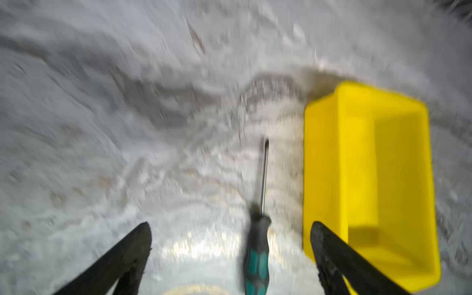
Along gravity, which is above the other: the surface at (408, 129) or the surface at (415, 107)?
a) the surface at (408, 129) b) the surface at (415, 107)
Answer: b
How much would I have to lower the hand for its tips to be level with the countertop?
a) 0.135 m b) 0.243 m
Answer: a
